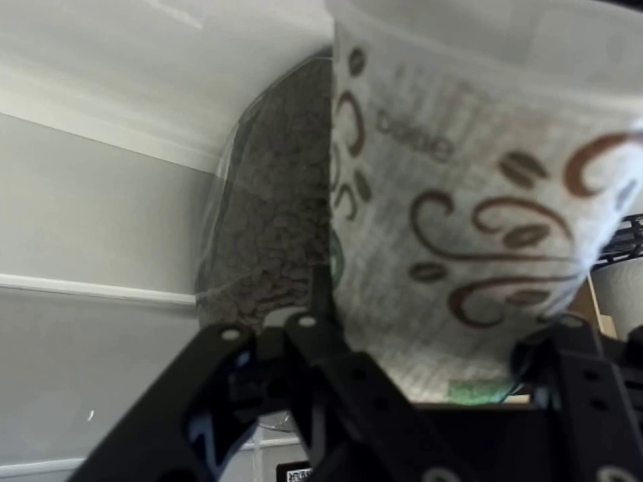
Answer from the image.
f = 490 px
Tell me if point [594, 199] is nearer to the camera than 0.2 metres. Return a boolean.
true

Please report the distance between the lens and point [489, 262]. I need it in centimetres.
Around 10.5 centimetres.

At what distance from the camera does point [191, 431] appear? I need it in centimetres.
It's about 8.8 centimetres away.

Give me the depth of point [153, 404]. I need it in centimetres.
I'd estimate 9.2 centimetres.

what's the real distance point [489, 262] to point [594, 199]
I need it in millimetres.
About 23 millimetres, straight-line.

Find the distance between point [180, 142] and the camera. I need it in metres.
That's 0.344 metres.

